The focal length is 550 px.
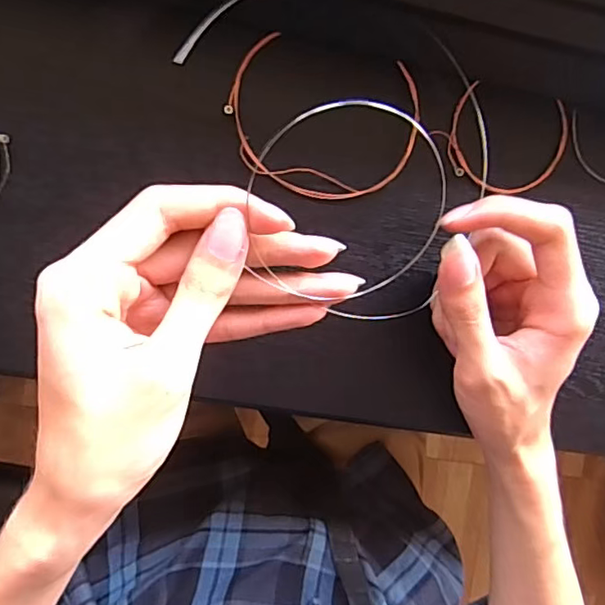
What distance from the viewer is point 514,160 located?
1.000 feet

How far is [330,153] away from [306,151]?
12 millimetres

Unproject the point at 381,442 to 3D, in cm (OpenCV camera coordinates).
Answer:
(6.9, 12.3, 48.3)

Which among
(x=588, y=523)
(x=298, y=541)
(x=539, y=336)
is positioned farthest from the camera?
(x=588, y=523)

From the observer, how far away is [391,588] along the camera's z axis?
1.446ft

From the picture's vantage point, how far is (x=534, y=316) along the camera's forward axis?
250mm

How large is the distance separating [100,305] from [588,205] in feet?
0.870

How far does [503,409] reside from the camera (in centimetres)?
25.2

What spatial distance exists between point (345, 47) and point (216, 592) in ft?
1.180

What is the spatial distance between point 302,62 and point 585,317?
18.3 centimetres

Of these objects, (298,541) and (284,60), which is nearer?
(284,60)

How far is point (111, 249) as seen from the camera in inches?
7.51

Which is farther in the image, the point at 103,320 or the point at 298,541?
the point at 298,541

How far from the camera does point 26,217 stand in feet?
0.910

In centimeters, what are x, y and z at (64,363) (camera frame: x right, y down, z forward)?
(-8.0, 2.0, 18.7)

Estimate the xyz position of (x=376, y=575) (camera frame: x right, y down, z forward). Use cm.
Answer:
(6.0, 21.8, 44.2)

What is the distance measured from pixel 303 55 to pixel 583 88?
150 mm

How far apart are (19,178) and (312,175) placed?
0.146 metres

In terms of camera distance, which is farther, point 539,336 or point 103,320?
point 539,336

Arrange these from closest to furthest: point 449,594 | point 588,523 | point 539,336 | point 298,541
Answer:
point 539,336, point 298,541, point 449,594, point 588,523

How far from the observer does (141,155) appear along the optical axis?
277 mm

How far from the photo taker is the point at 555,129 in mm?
300

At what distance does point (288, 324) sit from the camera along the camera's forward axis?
0.227 meters
